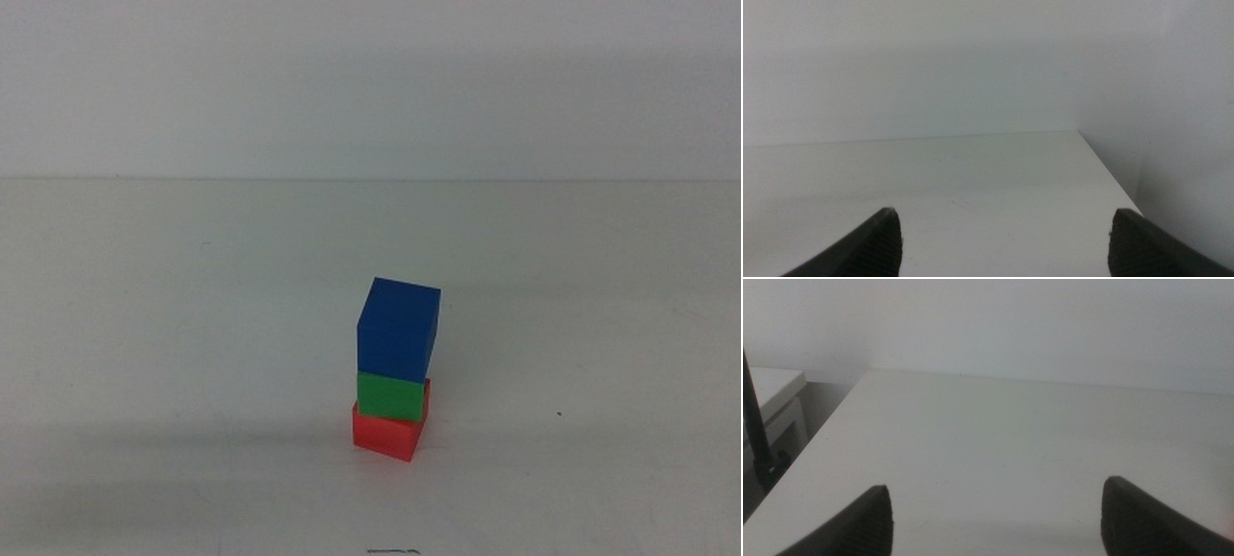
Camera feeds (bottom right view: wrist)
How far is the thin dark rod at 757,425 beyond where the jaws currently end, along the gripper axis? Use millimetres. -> 271 millimetres
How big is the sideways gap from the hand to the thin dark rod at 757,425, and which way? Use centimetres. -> 26.9 centimetres to the left
